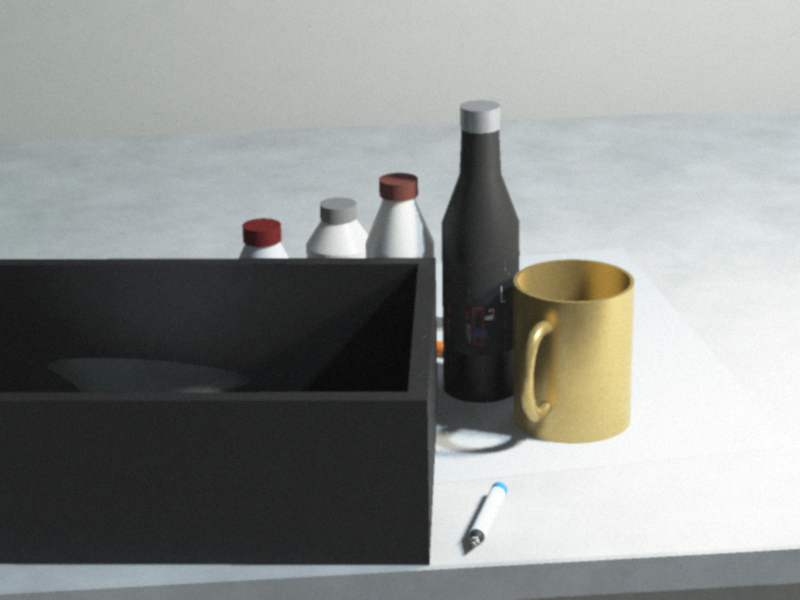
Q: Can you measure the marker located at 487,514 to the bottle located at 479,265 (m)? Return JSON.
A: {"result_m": 0.23}
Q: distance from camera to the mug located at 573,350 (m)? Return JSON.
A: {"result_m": 1.52}
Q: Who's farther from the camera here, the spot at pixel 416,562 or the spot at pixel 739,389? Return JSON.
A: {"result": "spot at pixel 739,389"}
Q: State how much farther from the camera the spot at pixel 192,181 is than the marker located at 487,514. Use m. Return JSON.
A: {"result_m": 0.71}
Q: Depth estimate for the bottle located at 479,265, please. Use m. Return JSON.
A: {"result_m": 1.57}
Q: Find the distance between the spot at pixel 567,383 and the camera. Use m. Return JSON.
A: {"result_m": 1.53}
